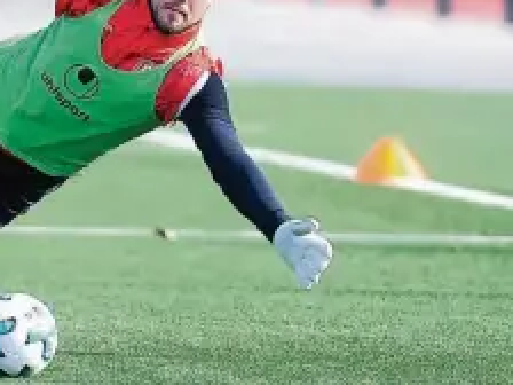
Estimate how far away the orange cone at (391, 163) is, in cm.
3070.3
